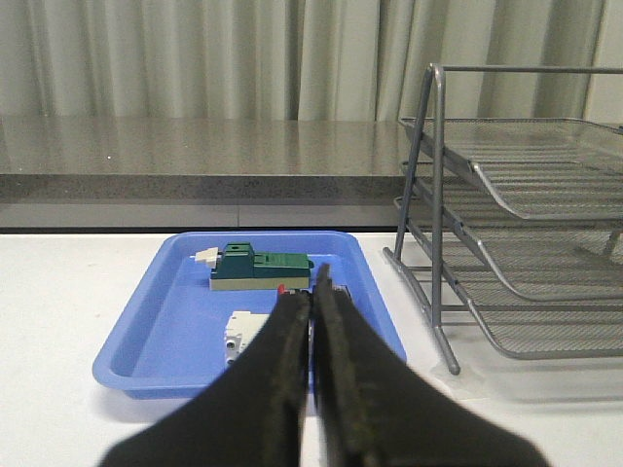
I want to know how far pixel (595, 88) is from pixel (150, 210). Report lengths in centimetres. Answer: 120.4 cm
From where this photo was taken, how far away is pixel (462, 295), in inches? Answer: 17.0 in
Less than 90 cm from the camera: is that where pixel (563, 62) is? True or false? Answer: false
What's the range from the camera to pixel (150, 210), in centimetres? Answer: 73.9 cm
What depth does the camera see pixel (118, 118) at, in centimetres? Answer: 124.0 cm
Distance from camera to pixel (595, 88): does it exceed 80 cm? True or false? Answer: true
